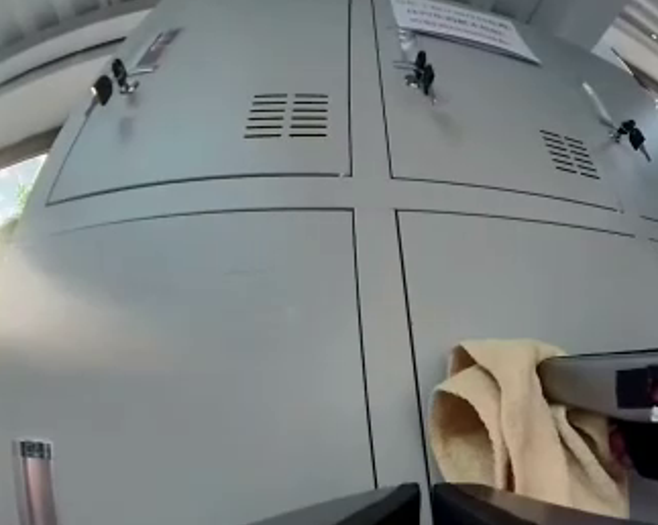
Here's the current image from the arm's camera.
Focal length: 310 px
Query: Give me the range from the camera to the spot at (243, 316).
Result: Around 18.5 centimeters
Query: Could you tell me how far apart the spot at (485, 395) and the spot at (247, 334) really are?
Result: Around 13.8 centimeters
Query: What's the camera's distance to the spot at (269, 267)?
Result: Around 19.9 centimeters
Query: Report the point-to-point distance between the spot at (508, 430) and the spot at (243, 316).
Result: Around 16.2 centimeters
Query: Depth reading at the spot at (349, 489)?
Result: Around 13.7 centimeters
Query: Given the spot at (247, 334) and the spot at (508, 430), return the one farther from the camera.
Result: The spot at (247, 334)
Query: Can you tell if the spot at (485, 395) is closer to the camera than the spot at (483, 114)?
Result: Yes
